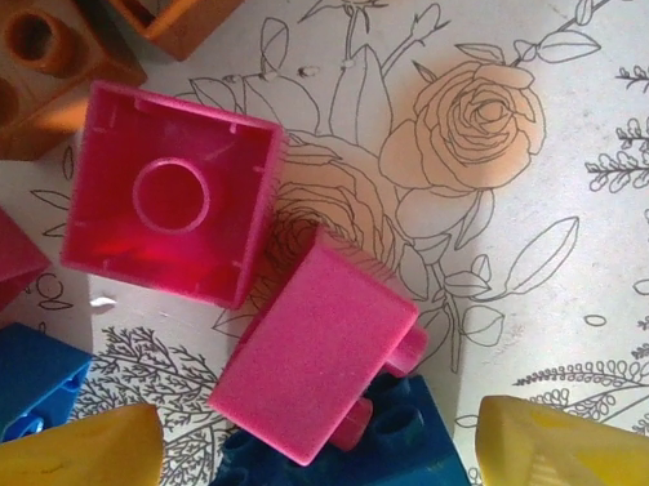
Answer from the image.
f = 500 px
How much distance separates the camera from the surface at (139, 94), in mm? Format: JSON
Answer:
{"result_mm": 79}
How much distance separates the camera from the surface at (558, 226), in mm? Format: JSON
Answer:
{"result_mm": 105}
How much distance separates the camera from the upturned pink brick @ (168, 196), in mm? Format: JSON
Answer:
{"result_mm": 85}
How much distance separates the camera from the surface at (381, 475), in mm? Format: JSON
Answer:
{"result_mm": 80}
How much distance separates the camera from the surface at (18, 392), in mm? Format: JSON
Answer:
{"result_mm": 88}
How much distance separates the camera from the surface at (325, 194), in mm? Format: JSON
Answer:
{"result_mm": 105}
